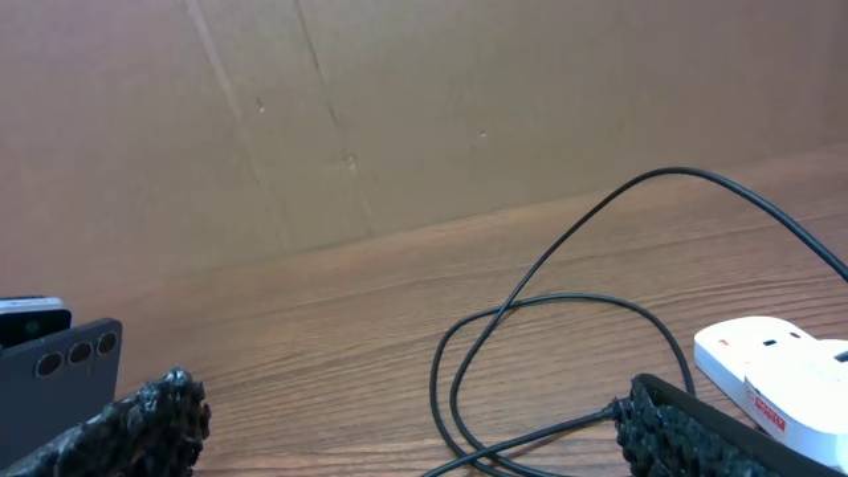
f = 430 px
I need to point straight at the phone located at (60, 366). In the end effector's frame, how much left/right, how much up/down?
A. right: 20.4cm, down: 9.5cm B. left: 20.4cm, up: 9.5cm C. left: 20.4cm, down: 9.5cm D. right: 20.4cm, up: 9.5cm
C.
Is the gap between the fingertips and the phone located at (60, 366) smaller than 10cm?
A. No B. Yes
A.
